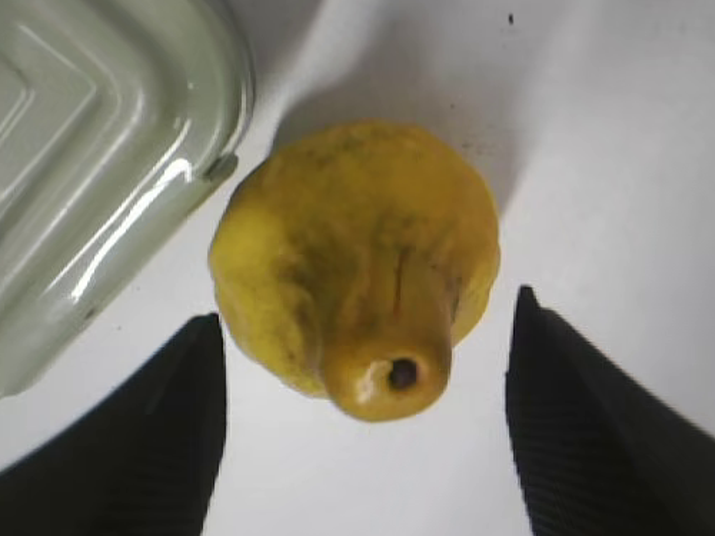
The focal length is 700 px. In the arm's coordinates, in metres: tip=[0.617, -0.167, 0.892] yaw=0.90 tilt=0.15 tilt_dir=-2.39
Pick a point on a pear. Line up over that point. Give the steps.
Pear: at (341, 262)
Going straight down, the gripper lands at: (370, 337)
Gap right in the image ≈ -0.009 m
Gap up in the image ≈ 0.005 m
Image right, in the arm's axes = (cos(yaw), sin(yaw)) = (cos(0.90), sin(0.90)) = (0.622, 0.783)
Image up, in the arm's axes = (-sin(yaw), cos(yaw)) = (-0.783, 0.622)
Move = gap right * image right + gap up * image up = -0.009 * (0.622, 0.783) + 0.005 * (-0.783, 0.622) = (-0.010, -0.004) m
New position = tip + move = (0.617, -0.167) + (-0.010, -0.004) = (0.607, -0.171) m
Length of the move = sqrt((-0.010)^2 + (-0.004)^2) = 0.011 m
Lined up before moving (within 0.02 m)? 0.011 < 0.02, so yes
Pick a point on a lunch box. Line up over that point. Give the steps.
Lunch box: at (40, 132)
Going straight down, the gripper lands at: (370, 337)
Gap right in the image ≈ -0.071 m
Gap up in the image ≈ 0.028 m
Image right, in the arm's axes = (cos(yaw), sin(yaw)) = (cos(0.90), sin(0.90)) = (0.622, 0.783)
Image up, in the arm's axes = (-sin(yaw), cos(yaw)) = (-0.783, 0.622)
Move = gap right * image right + gap up * image up = -0.071 * (0.622, 0.783) + 0.028 * (-0.783, 0.622) = (-0.066, -0.038) m
New position = tip + move = (0.617, -0.167) + (-0.066, -0.038) = (0.551, -0.205) m
Length of the move = sqrt((-0.066)^2 + (-0.038)^2) = 0.076 m
Lined up before moving (within 0.02 m)? 0.076 >= 0.02, so no
